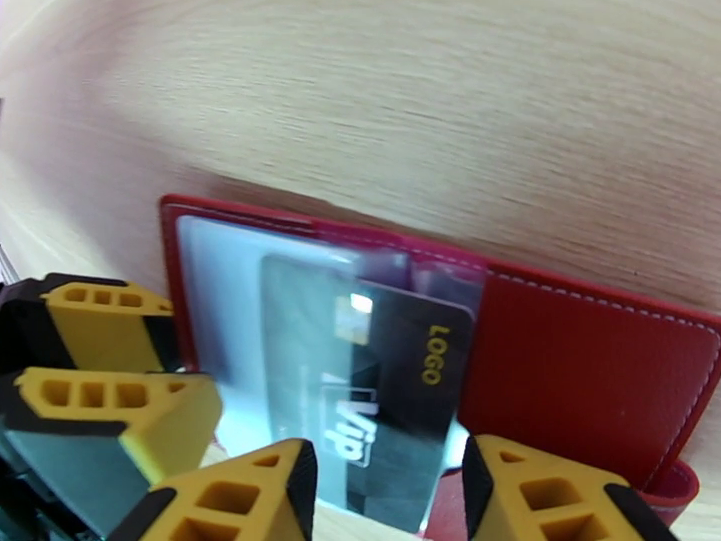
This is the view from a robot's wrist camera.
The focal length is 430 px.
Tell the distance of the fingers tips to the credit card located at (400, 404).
Approx. 0.013 meters.
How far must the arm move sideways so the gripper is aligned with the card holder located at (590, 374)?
Right 0.040 meters.
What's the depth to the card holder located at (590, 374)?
Approx. 0.077 meters.
